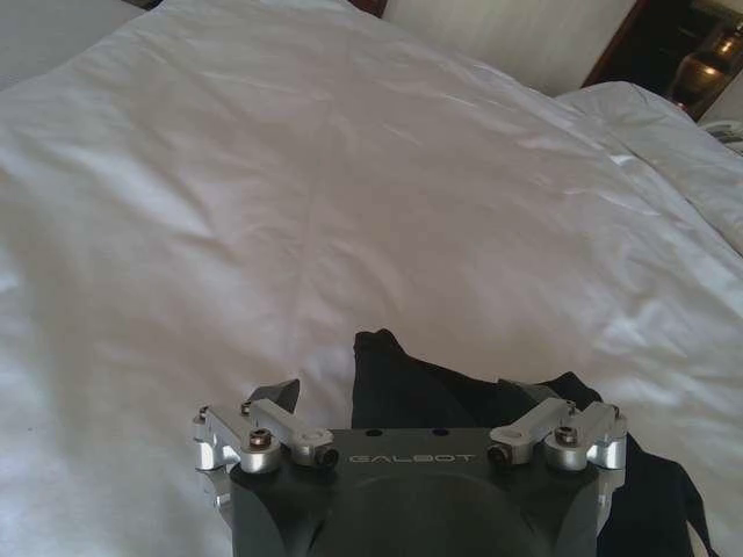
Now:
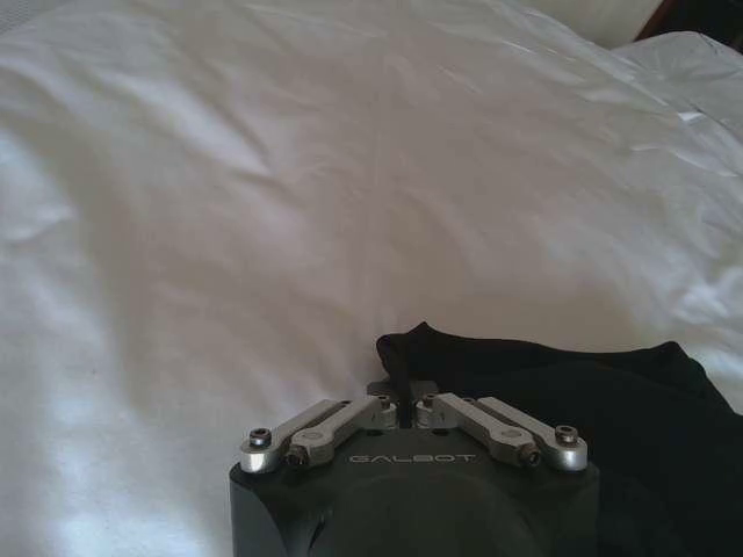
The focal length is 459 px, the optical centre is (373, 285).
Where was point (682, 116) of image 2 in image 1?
[615, 159]
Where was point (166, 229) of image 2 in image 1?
[109, 292]
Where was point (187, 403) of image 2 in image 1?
[118, 453]
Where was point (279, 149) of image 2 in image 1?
[221, 211]
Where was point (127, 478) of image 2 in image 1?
[56, 526]
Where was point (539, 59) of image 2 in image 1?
[480, 112]
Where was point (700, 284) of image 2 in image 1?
[621, 317]
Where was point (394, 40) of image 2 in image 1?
[339, 101]
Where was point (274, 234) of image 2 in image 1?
[212, 292]
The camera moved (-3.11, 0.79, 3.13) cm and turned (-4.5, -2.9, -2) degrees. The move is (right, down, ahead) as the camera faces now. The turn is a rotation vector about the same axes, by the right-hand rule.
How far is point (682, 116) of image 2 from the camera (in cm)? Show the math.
Match in image 1: (615, 159)
Lens distortion: small
Without the rotation = (615, 159) rotated by (4.5, 2.9, 2) degrees = (657, 124)
Disparity in x = 657 - 682 = -25 px
Pixels from centre = 657 - 373 = 284 px
Depth = (focal length * move right - pixels from centre * move ahead) / disparity = (459 * (-3.11) - 284 * 3.13) / (-25) = (-1427.49 - 888.92) / (-25) = -2316.41 / (-25) = 92.7 cm
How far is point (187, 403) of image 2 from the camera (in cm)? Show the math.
Match in image 1: (118, 453)
Lens distortion: small
Without the rotation = (118, 453) rotated by (4.5, 2.9, 2) degrees = (148, 401)
Disparity in x = 148 - 187 = -39 px
Pixels from centre = 148 - 373 = -225 px
Depth = (focal length * move right - pixels from centre * move ahead) / disparity = (459 * (-3.11) - (-225) * 3.13) / (-39) = (-1427.49 - (-704.25)) / (-39) = -723.24 / (-39) = 18.5 cm
